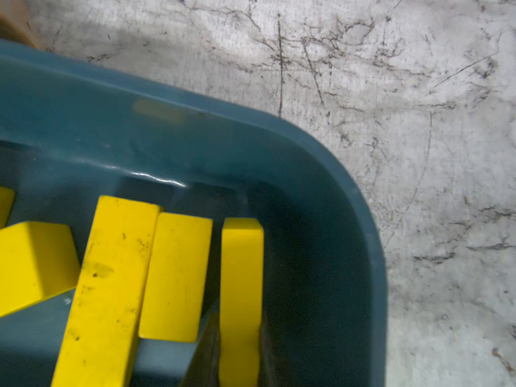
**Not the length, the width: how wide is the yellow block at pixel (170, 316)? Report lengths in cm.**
About 2.4 cm

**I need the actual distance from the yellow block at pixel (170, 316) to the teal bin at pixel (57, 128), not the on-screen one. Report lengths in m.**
About 0.091 m

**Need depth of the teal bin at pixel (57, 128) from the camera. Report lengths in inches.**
About 4.0 in

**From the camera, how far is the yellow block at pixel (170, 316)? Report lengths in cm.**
About 9.5 cm

